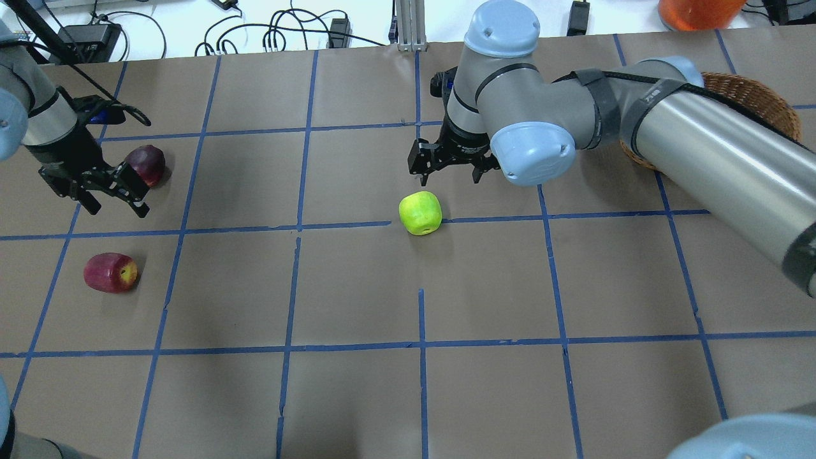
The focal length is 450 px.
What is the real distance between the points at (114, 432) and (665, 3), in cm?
152.6
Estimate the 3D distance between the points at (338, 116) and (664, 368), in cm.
80.3
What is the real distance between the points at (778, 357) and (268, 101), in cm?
111.4
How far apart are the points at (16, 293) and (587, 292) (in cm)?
109.1
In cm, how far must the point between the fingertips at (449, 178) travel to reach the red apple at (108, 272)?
63.1
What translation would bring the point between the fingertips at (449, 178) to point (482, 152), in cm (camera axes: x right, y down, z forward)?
3.7, -2.3, -12.3
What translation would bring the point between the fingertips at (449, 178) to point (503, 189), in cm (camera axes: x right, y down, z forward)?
12.2, 0.6, 14.3
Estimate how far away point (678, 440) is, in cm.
70.5
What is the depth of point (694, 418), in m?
0.718
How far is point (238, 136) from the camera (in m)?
0.998
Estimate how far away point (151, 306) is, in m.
0.840
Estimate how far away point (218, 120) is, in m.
1.023
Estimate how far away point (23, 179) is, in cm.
98.7
